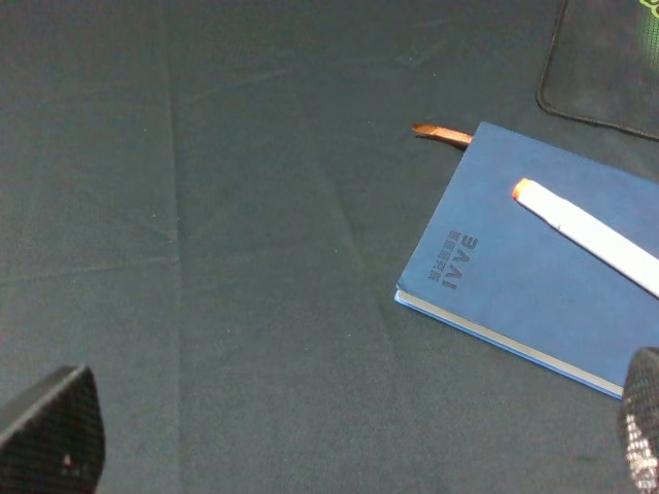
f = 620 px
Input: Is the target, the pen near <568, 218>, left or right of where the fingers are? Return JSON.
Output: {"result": "right"}
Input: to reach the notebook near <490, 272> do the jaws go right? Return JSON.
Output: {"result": true}
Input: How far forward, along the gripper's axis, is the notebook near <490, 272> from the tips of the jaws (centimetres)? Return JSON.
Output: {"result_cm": 24.3}
